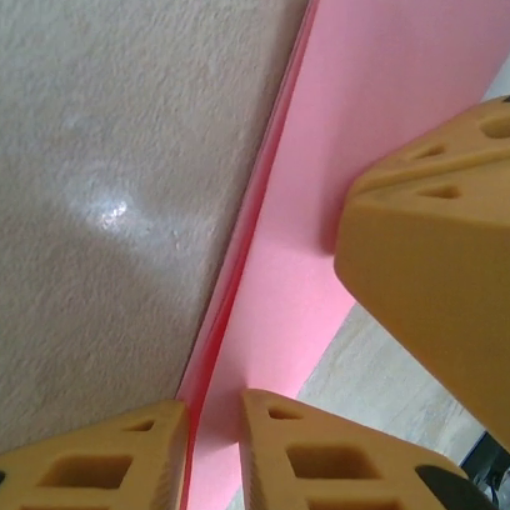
Q1. so is the pink-red paper at [416, 18] left of the tool tip or what
A1. no

Q2. Would the pink-red paper at [416, 18] remain out ahead of the end effector after it moves 4 centimetres forward?
A2. no

Q3. In the end effector frame, what up/down move lines me up with the pink-red paper at [416, 18]? In cm, please.
A3. 6.9 up

